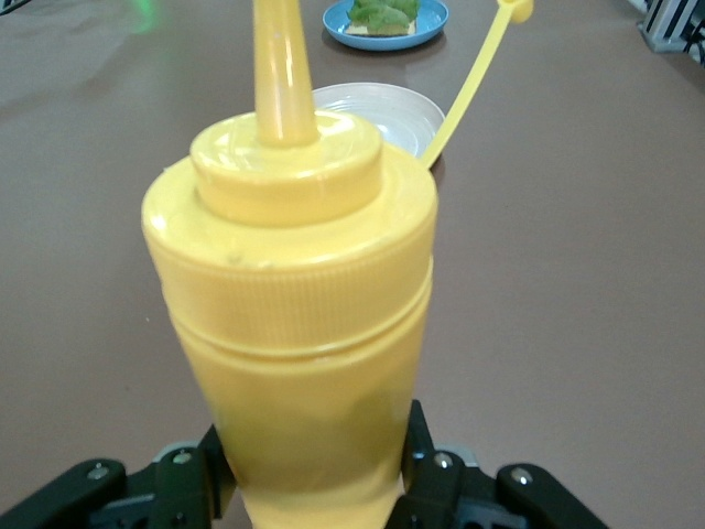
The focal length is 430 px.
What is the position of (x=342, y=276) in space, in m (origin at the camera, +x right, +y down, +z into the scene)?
(-0.002, 0.001, 0.065)

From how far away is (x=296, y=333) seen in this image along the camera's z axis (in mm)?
70

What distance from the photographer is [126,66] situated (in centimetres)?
64.9

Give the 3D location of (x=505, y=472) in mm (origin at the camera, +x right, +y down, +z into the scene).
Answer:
(38, 52, 108)

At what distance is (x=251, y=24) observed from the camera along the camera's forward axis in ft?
2.401

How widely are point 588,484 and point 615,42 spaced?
0.632 metres

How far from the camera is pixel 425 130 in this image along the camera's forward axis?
470 millimetres

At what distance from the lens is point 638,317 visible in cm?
31.6

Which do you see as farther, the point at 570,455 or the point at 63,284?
the point at 63,284

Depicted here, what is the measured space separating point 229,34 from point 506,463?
2.441 feet

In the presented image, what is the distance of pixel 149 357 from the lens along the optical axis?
318 millimetres

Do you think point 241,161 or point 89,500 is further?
point 89,500

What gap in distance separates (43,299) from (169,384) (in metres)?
0.156

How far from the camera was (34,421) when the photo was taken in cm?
29.0

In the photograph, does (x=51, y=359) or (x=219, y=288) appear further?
(x=51, y=359)

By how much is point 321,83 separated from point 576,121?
0.326 meters

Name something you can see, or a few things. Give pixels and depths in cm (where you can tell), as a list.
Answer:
- bottle (292,298): 6.5 cm
- strap (512,9)

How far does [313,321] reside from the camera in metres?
0.069
